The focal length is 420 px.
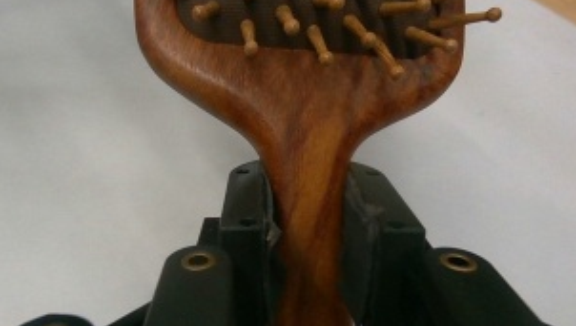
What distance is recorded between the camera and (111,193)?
0.203 meters

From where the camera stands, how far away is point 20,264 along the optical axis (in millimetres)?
175

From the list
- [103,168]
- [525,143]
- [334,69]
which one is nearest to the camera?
[334,69]

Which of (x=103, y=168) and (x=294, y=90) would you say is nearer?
(x=294, y=90)

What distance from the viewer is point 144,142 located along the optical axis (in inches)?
8.83

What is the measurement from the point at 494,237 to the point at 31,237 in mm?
228

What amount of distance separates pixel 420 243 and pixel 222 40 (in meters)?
0.055

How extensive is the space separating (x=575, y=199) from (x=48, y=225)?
0.281 m

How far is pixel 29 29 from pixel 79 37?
0.033 metres

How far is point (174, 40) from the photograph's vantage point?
0.274 feet

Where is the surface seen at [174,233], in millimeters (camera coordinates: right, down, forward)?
(-54, 34, 195)

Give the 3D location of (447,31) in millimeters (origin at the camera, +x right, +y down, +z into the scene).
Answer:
(36, -30, 98)

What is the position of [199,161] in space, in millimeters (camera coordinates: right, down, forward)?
(-48, -1, 222)

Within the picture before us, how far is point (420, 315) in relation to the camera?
0.220 ft

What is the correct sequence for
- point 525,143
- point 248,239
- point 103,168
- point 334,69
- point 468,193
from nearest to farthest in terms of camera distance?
point 248,239
point 334,69
point 103,168
point 468,193
point 525,143

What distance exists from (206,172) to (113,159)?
0.050 meters

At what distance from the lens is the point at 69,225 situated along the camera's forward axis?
189 millimetres

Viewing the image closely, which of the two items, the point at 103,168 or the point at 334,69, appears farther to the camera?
the point at 103,168

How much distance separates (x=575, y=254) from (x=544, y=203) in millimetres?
31

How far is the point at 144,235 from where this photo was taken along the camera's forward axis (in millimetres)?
192

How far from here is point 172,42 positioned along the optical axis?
83 mm

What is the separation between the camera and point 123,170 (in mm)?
211
